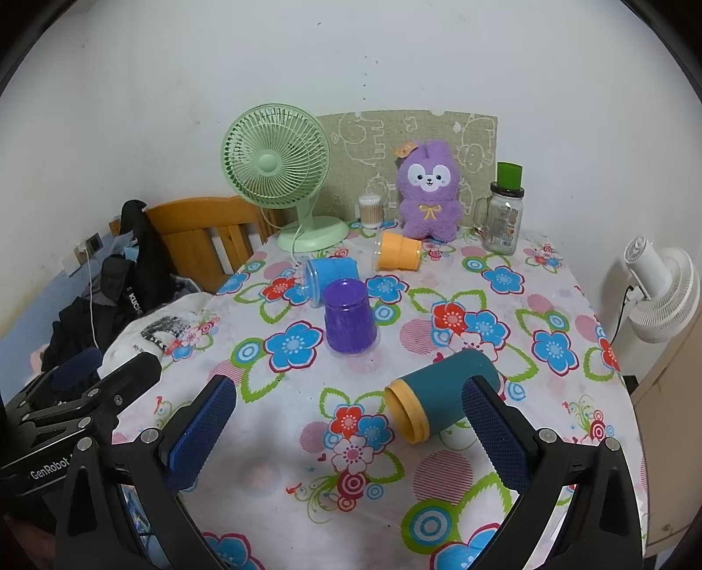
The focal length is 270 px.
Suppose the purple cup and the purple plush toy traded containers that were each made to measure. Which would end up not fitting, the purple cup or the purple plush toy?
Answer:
the purple plush toy
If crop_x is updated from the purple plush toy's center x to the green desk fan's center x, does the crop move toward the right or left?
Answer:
left
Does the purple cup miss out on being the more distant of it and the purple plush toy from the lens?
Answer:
yes
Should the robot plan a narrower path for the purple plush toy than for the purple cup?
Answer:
no
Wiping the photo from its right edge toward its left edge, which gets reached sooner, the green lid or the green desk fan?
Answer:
the green lid
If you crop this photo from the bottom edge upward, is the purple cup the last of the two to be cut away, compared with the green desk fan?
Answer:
no
